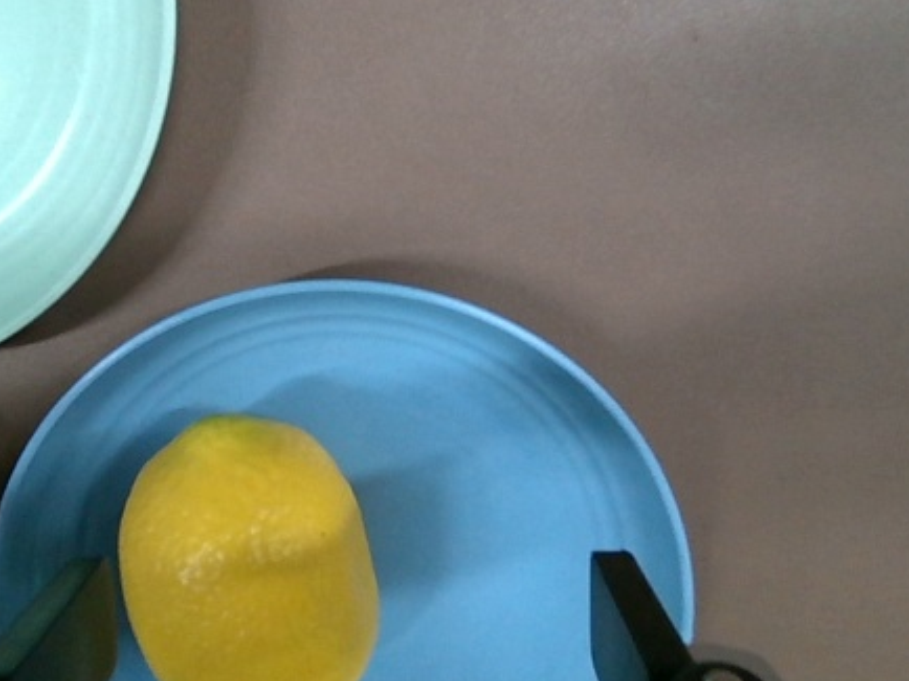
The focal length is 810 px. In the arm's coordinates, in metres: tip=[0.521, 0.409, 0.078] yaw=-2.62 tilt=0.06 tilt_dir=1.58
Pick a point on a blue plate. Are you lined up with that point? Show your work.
Blue plate: at (493, 464)
Where the gripper would land: (373, 439)
Gap right in the image ~ 0.034 m
Gap up in the image ~ -0.007 m
Image right, in the arm's axes = (cos(yaw), sin(yaw)) = (cos(-2.62), sin(-2.62)) = (-0.867, -0.498)
Image up, in the arm's axes = (-sin(yaw), cos(yaw)) = (0.498, -0.867)
Move = gap right * image right + gap up * image up = 0.034 * (-0.867, -0.498) + (-0.007) * (0.498, -0.867) = (-0.033, -0.011) m
Target = tip + move = (0.521, 0.409) + (-0.033, -0.011) = (0.488, 0.398) m
Length of the move = sqrt((-0.033)**2 + (-0.011)**2) = 0.035 m
Lined up (within 0.02 m)? 0.035 >= 0.02, so no
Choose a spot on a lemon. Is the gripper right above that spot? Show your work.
Lemon: at (250, 591)
Where the gripper would land: (373, 439)
Gap right in the image ~ -0.025 m
Gap up in the image ~ -0.014 m
Image right, in the arm's axes = (cos(yaw), sin(yaw)) = (cos(-2.62), sin(-2.62)) = (-0.867, -0.498)
Image up, in the arm's axes = (-sin(yaw), cos(yaw)) = (0.498, -0.867)
Move = gap right * image right + gap up * image up = -0.025 * (-0.867, -0.498) + (-0.014) * (0.498, -0.867) = (0.015, 0.025) m
Target = tip + move = (0.521, 0.409) + (0.015, 0.025) = (0.536, 0.434) m
Length of the move = sqrt(0.015**2 + 0.025**2) = 0.029 m
Lined up (within 0.02 m)? 0.029 >= 0.02, so no
